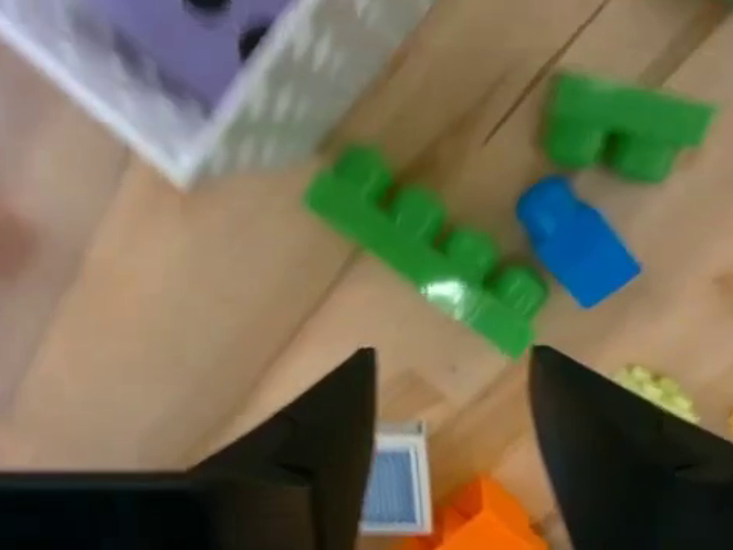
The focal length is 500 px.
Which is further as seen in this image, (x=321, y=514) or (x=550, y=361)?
(x=550, y=361)

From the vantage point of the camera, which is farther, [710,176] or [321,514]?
[710,176]

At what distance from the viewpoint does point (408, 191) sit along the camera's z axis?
0.746 ft

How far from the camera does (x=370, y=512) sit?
28.6 centimetres

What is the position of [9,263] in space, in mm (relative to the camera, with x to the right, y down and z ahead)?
(-203, -6, 300)

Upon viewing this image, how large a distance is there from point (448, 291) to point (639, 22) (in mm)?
148

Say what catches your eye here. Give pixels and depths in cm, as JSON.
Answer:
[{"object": "long green brick", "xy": [425, 252], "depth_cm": 22.4}, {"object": "small blue brick", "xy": [578, 243], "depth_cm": 21.2}]

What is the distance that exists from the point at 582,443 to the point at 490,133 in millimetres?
188

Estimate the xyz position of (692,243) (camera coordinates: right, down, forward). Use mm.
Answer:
(163, -16, 232)

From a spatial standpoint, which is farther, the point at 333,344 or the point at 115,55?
the point at 333,344

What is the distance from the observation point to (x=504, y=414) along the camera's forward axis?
0.275 meters

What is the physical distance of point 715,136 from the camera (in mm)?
218

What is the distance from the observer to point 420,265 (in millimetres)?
225

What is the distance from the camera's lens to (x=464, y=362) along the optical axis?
0.270m

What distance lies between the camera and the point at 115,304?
0.296 metres

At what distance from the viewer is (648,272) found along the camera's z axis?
0.240m

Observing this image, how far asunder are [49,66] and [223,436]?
0.233m

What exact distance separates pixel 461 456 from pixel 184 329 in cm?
17.7
